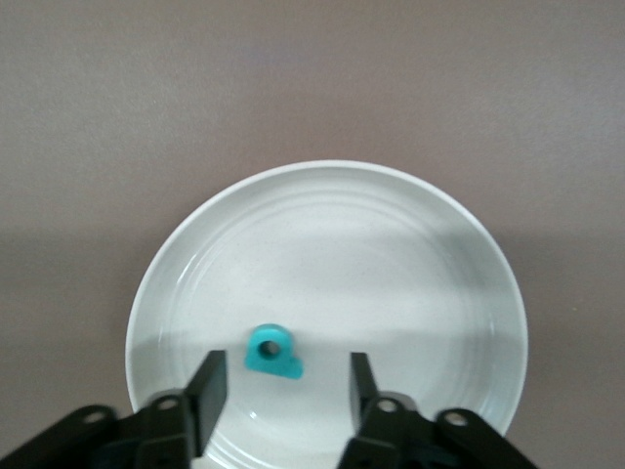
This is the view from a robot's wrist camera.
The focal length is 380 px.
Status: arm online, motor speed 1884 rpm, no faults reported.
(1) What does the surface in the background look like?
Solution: A plain, smooth greyish-brown surface
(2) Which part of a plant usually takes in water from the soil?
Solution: The roots
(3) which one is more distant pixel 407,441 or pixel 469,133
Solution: Pixel 469,133
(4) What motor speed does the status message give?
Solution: 1884 rpm
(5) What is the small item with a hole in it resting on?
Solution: A white plate
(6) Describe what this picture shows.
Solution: A small teal piece with a round hole lies on a round white plate, with two black gripper fingers reaching in from the bottom edge.
